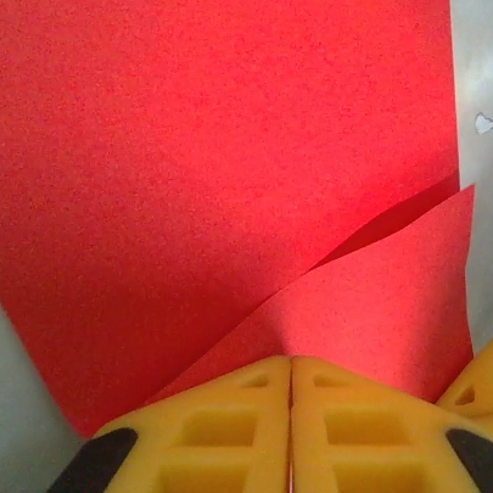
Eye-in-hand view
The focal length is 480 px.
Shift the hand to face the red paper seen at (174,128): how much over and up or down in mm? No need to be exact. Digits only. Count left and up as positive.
18, 51

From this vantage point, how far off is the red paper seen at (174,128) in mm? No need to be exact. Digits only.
72

